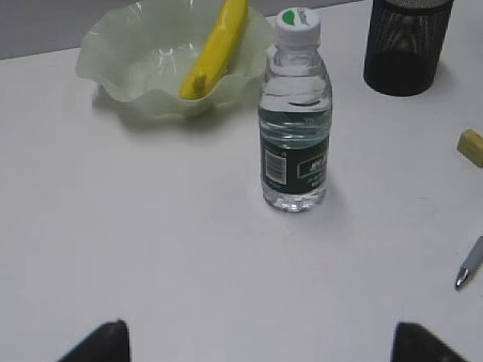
**Question:** Estimate the white cap's real width, not how big it looks in the image. Answer in inches.
**Answer:** roughly 1 inch

**Question:** Estimate the bottle's real width, not how big it looks in the image. Answer in inches.
**Answer:** roughly 2 inches

**Question:** How far off is the white cap from whoever took this picture? Answer in inches.
**Answer:** roughly 14 inches

**Question:** Tell me the distance between the camera and the banana. Answer in inches.
**Answer:** roughly 22 inches

**Question:** Give me the longest visible dimension of the bottle. Answer in inches.
**Answer:** roughly 7 inches

**Question:** Estimate how far the banana seen at <211, 64> lies from the white cap seen at <299, 27> in the physical scene. Answer in inches.
**Answer:** roughly 8 inches

